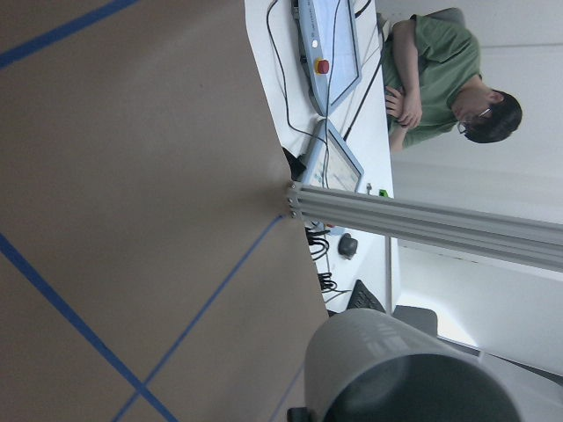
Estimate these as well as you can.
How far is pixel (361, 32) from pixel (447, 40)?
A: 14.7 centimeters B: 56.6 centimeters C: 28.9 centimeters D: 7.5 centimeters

B

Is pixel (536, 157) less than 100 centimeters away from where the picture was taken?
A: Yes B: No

B

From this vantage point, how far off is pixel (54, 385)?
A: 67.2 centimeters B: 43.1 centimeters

B

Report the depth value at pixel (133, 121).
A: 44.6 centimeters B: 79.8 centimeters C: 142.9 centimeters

A

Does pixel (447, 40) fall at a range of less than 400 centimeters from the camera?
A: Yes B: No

A

